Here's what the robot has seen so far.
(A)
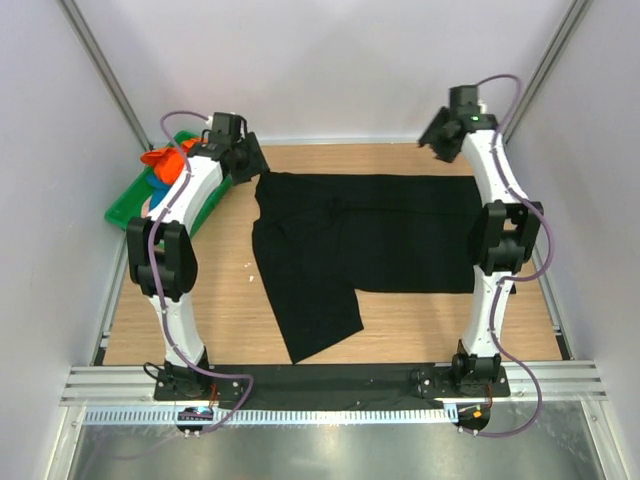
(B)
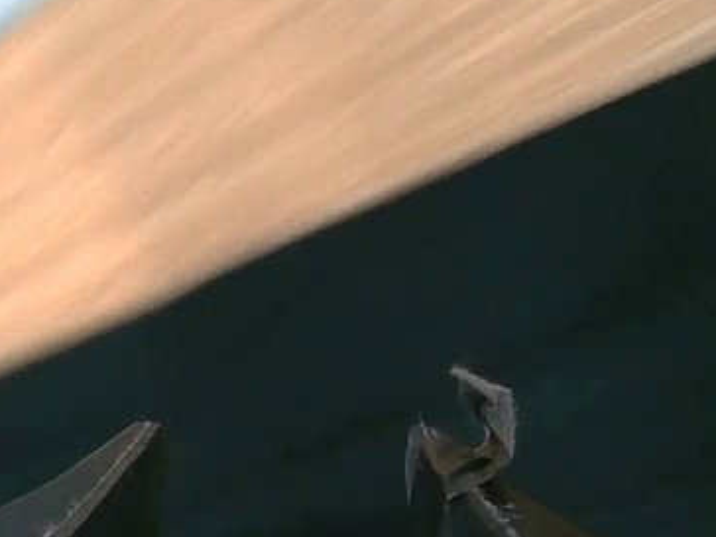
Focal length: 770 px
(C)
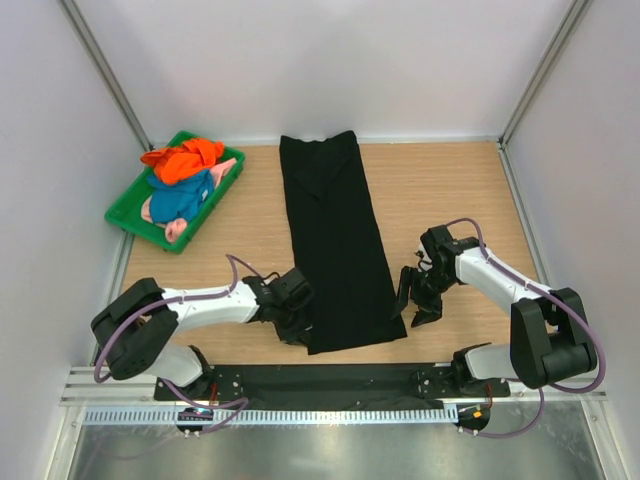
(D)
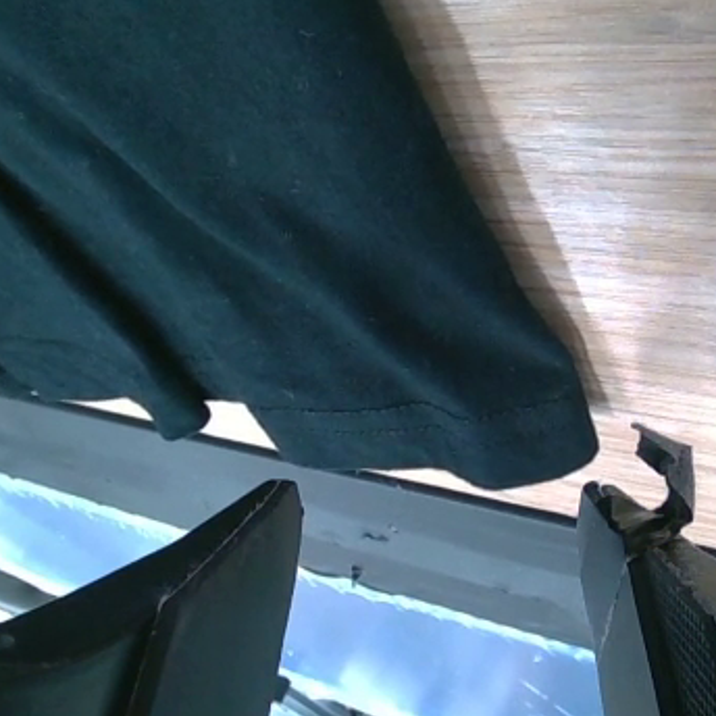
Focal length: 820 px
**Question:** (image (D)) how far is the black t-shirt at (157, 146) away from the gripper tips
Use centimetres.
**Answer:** 8.1 cm

